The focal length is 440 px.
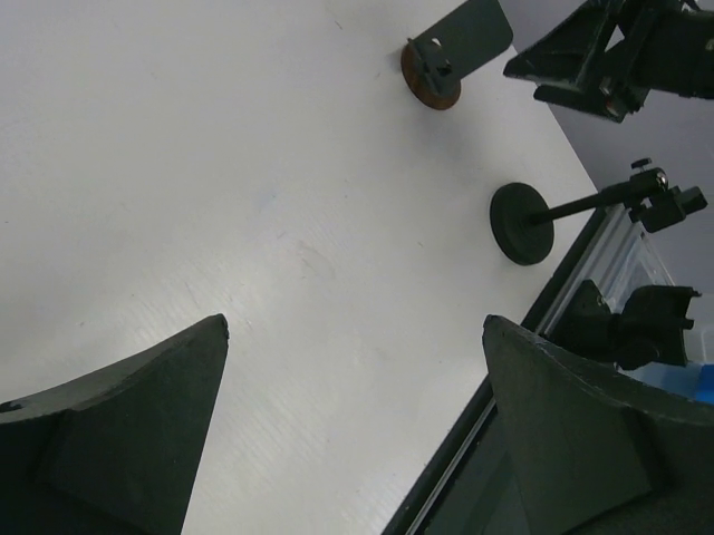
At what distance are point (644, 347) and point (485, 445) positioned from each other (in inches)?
8.12

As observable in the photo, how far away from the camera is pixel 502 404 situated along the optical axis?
13.0 cm

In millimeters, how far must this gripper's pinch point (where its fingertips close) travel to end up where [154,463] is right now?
73

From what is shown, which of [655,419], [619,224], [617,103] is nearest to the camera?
[655,419]

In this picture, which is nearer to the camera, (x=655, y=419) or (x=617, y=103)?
(x=655, y=419)

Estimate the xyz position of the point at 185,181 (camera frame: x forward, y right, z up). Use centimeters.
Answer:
(36.0, -14.4, 7.7)

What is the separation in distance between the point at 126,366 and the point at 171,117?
323 mm

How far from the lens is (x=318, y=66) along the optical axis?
45.4cm

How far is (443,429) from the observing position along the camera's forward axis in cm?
45.8

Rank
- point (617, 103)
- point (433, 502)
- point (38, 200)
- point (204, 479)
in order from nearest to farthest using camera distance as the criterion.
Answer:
point (38, 200)
point (204, 479)
point (617, 103)
point (433, 502)

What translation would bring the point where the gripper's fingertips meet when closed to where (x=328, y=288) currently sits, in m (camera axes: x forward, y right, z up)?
(0.265, -0.028, 0.004)

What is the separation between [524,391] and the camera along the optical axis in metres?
0.112

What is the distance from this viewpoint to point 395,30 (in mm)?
525

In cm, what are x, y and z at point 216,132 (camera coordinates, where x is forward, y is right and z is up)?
(38.2, -12.5, 12.5)

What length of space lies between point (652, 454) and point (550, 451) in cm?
3.6

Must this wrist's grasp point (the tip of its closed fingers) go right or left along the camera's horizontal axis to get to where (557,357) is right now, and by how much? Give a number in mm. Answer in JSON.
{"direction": "right", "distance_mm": 48}

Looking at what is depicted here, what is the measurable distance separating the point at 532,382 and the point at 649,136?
722 mm

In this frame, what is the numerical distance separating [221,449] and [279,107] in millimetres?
310

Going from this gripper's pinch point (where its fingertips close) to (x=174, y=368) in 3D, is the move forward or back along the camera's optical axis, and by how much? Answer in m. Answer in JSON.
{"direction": "back", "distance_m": 0.043}

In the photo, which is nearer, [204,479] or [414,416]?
[204,479]

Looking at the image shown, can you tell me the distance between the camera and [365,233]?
449mm

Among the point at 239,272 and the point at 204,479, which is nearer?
the point at 204,479

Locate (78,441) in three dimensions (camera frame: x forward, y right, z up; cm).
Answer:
(7.1, -4.6, -2.8)

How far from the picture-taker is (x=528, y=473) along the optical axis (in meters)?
0.111

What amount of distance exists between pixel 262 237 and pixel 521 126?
1.444 feet

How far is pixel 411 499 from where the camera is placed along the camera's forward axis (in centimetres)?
42.5

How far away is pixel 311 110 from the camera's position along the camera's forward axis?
440mm
